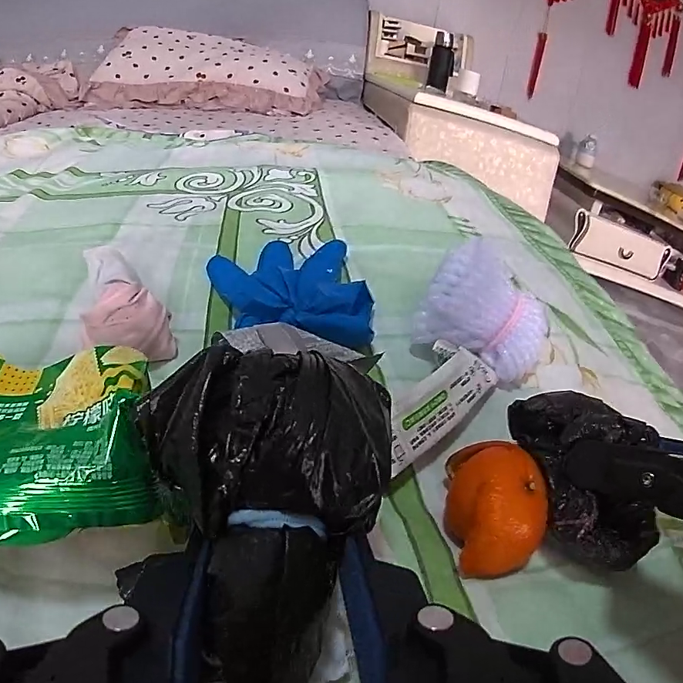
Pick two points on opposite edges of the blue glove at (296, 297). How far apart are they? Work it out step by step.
Actual size: about 9.3 cm
Edges: (220, 297), (371, 297)
Apparent size = 371 - 220 = 151 px
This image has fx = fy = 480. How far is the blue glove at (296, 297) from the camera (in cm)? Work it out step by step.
Depth = focal length * actual size / apparent size = 480 * 9.3 / 151 = 29.6 cm
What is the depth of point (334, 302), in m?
0.26
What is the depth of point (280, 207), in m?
0.42
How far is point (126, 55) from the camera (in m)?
1.19
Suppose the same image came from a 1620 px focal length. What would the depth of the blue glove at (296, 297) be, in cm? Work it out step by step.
Depth = focal length * actual size / apparent size = 1620 * 9.3 / 151 = 99.8 cm
